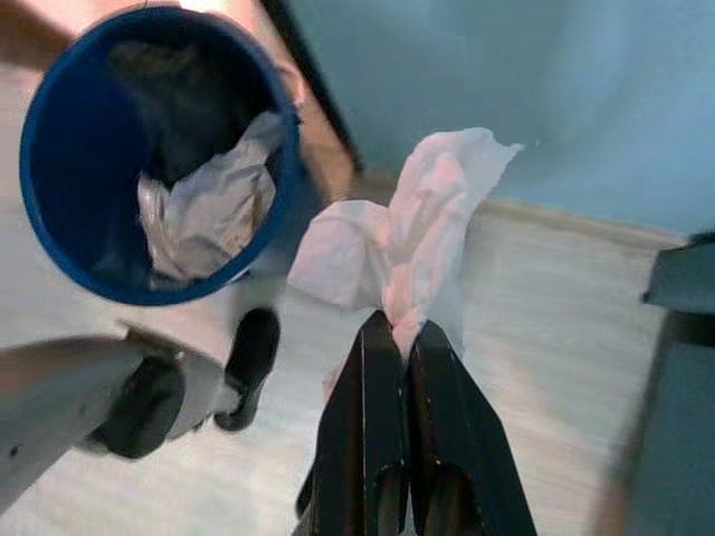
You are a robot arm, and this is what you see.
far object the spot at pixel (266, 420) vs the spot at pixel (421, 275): the spot at pixel (266, 420)
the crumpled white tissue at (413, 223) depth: 10.4 cm
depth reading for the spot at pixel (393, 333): 8.8 cm
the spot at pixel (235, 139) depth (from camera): 53.4 cm
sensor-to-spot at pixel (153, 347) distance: 35.1 cm
